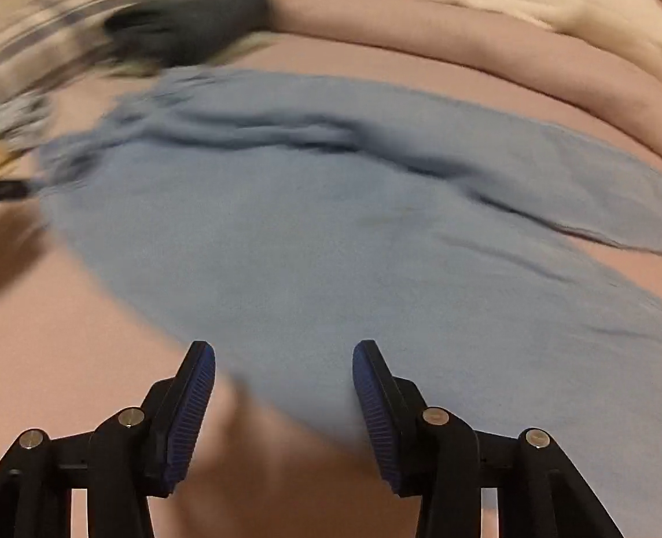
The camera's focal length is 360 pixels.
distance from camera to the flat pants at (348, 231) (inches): 8.5
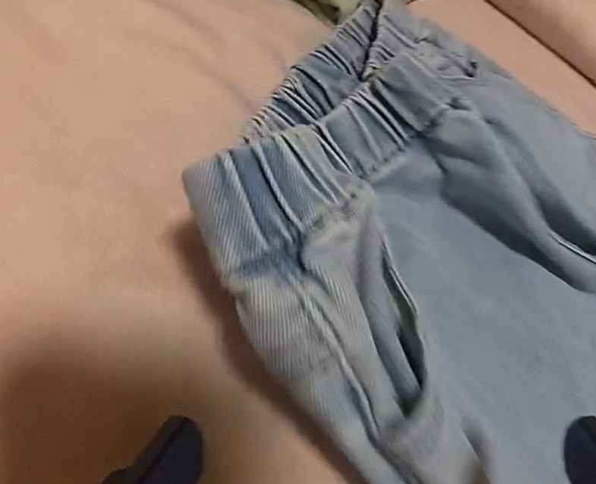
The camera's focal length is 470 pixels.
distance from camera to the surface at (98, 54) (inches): 7.3
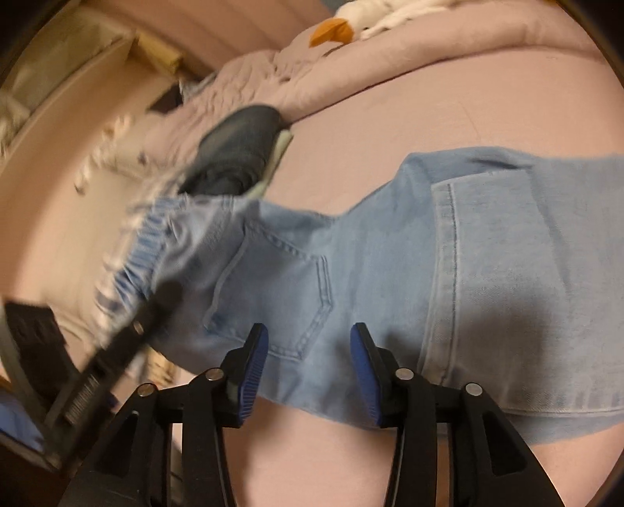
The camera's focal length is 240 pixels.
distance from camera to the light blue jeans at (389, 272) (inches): 6.3
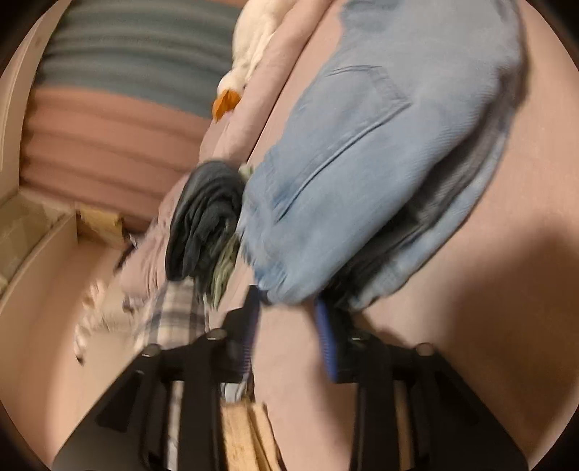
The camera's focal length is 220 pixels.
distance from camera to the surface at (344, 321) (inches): 3.5
